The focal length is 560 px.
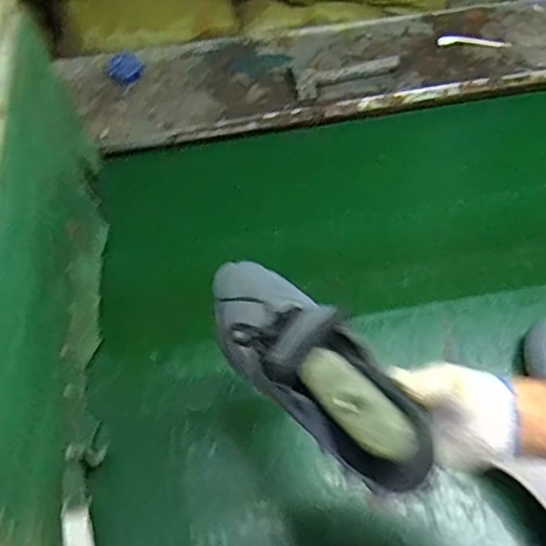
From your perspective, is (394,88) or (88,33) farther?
(88,33)

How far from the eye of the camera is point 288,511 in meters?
0.693

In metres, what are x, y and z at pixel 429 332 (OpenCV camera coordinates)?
(0.234, 0.089, 0.834)

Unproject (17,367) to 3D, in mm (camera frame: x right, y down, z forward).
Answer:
(-266, 98, 583)

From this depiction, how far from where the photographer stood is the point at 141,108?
1.073m

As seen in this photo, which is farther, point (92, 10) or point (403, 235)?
point (92, 10)

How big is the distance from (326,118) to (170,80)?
1.033 feet

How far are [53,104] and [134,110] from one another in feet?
0.707

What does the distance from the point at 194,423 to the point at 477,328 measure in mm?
436

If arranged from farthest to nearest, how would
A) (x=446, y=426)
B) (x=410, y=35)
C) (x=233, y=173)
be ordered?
(x=410, y=35) > (x=233, y=173) > (x=446, y=426)

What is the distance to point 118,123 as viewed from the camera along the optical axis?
1.050 metres

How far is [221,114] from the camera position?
1.051m

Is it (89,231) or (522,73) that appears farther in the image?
(522,73)

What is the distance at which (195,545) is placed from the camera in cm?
66.3

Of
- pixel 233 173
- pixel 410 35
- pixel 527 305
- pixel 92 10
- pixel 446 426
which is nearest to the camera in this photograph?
pixel 446 426

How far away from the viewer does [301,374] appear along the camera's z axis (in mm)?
448

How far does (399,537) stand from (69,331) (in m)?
0.499

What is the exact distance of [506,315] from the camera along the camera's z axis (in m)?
0.841

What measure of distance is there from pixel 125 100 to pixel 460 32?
66.2 centimetres

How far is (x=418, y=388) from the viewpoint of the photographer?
0.489m

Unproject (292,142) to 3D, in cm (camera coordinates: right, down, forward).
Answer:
(3.5, -23.9, 102.3)

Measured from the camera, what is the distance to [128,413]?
0.802 meters

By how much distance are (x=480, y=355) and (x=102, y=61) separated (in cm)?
88.8
